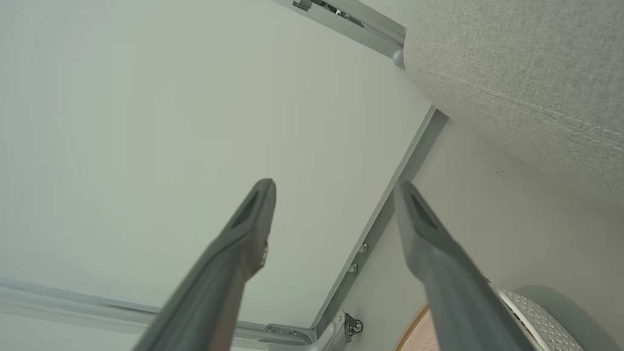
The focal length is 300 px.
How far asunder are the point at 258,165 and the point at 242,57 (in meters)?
0.27

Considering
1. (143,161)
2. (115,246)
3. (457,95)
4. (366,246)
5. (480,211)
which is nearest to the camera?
(457,95)

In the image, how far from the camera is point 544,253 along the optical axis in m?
0.47

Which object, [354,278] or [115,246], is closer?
[115,246]

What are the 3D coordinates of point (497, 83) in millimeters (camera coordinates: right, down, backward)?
(160, -79, -244)

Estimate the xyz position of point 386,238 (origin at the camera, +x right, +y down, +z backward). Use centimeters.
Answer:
(23.3, 19.6, -92.5)

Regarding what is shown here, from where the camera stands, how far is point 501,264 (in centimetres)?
53.7

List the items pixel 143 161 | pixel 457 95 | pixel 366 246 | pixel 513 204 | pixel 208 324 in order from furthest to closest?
1. pixel 366 246
2. pixel 143 161
3. pixel 513 204
4. pixel 457 95
5. pixel 208 324

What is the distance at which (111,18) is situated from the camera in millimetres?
601

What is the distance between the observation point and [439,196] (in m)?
0.75

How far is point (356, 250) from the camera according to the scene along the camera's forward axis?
951mm

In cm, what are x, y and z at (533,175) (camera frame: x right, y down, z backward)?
(40.6, 0.0, -52.1)

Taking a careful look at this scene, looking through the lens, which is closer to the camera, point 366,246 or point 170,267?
point 170,267

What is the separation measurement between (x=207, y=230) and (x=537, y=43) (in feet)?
2.73

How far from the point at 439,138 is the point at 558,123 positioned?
651mm

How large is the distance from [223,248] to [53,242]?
3.288 feet

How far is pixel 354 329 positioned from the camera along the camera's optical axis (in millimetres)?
895

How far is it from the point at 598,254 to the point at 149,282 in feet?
3.43

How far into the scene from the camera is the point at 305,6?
25.02 inches

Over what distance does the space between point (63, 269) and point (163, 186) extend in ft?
1.32

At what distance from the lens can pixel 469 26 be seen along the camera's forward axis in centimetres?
27.5

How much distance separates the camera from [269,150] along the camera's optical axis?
770 mm

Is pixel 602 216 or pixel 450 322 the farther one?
pixel 602 216
